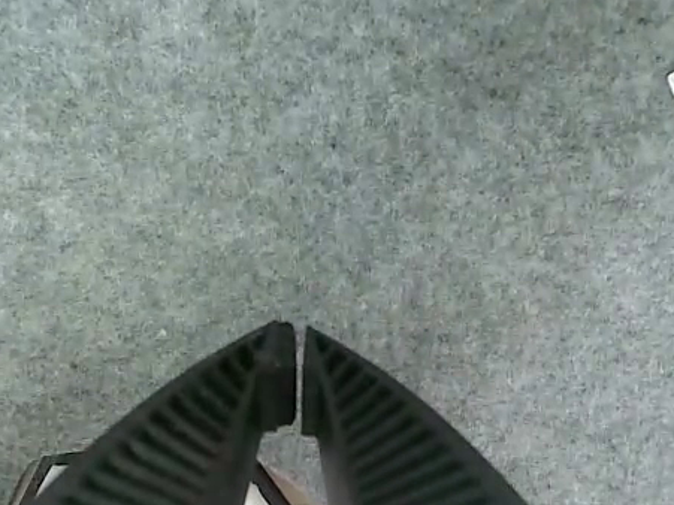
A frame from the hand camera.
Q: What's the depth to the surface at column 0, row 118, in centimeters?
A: 21.8 centimeters
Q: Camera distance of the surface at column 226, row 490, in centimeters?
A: 9.6 centimeters
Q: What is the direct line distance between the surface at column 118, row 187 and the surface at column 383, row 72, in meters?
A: 0.096 meters
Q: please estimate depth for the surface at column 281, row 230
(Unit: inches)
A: 9.2 inches
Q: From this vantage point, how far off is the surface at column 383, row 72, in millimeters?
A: 223 millimeters
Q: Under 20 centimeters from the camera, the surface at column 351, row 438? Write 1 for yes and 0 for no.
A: 1
